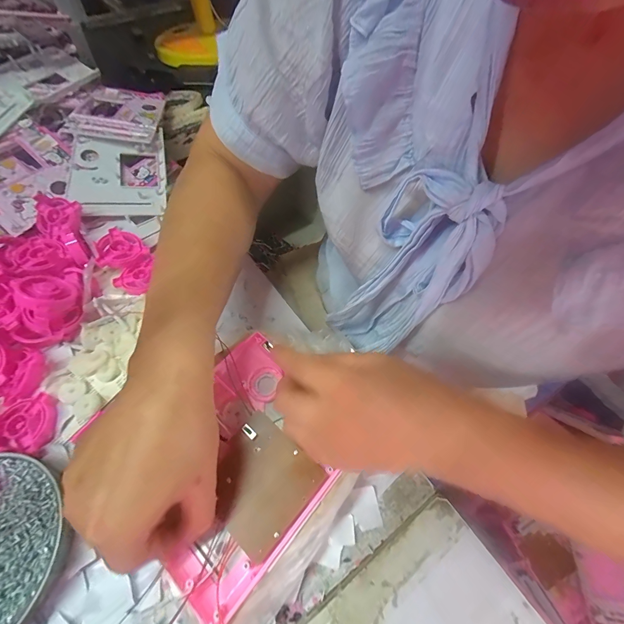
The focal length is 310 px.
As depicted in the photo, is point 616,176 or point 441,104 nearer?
point 616,176

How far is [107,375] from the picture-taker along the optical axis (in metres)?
0.306

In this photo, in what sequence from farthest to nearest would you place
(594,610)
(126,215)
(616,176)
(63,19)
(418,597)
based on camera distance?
(594,610) > (63,19) > (126,215) > (418,597) > (616,176)

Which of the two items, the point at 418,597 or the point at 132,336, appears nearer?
the point at 418,597

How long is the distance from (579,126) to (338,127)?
0.470 feet

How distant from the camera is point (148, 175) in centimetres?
44.5

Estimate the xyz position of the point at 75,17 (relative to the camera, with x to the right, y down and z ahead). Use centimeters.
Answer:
(-36.1, -44.9, 47.1)

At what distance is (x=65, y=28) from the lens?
465 millimetres

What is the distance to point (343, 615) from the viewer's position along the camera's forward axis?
21.5cm

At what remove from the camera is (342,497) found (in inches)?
9.13

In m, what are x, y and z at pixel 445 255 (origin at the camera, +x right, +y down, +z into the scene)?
(0.085, -0.036, 0.196)

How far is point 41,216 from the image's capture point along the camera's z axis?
1.217 ft

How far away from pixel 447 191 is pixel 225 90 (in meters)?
0.198

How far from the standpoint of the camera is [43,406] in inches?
11.28

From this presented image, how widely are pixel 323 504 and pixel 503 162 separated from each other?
0.828 ft

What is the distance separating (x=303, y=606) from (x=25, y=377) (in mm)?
307

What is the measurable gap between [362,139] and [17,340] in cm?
37.0

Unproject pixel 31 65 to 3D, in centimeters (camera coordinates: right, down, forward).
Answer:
(-44.0, -38.7, 48.5)

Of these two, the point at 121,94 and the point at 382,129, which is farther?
the point at 121,94

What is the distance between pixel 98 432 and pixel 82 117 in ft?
1.553

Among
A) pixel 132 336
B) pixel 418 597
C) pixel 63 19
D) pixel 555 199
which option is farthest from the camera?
pixel 63 19

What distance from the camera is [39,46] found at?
0.486 meters

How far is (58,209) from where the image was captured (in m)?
0.369
